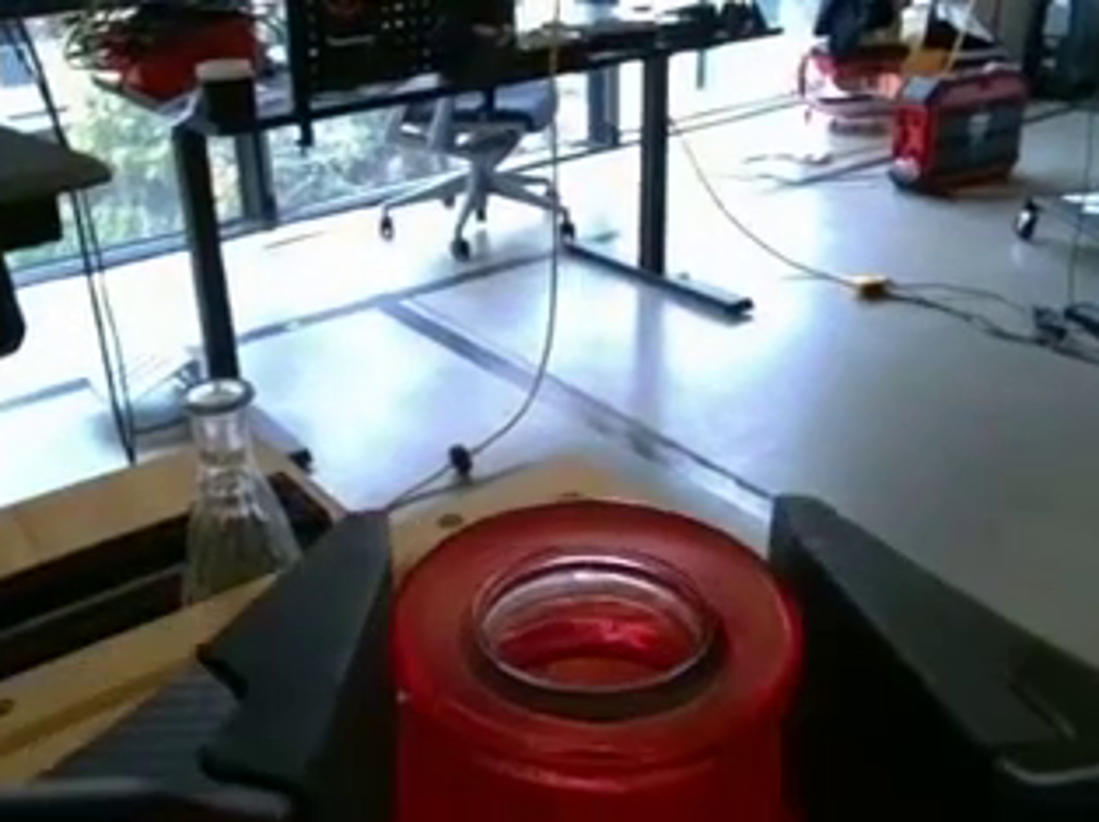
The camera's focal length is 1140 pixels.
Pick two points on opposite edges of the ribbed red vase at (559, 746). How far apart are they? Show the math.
Actual size ≈ 2.8 cm
Opposite edges: (400, 746), (782, 746)
Apparent size = 782 − 400 = 382 px
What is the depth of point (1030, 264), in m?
3.35
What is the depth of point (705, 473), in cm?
235.9
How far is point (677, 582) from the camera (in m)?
0.09
